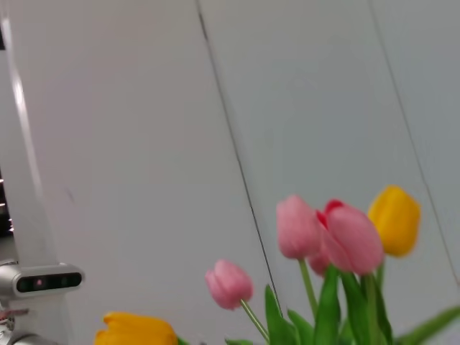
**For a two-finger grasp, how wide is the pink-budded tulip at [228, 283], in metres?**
0.037

